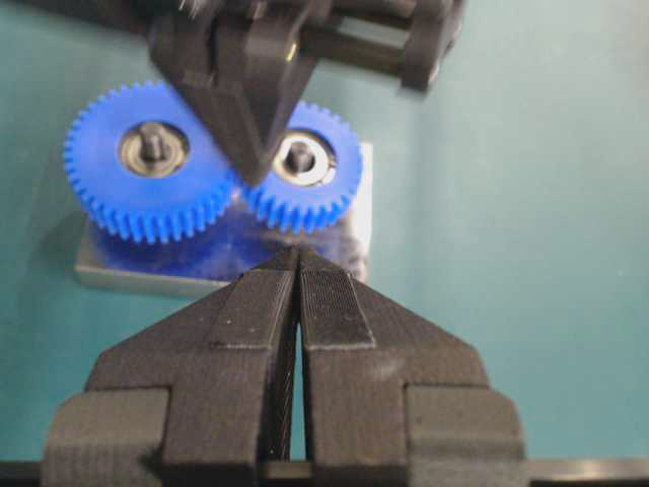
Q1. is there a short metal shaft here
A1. yep

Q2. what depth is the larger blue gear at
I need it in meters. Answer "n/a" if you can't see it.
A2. 0.306m

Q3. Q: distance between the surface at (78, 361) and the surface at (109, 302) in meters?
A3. 0.033m

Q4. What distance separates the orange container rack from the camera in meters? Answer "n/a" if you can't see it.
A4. n/a

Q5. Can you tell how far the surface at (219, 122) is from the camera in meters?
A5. 0.221m

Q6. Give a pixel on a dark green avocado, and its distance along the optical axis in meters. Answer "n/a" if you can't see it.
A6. n/a

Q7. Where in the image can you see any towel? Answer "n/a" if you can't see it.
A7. n/a

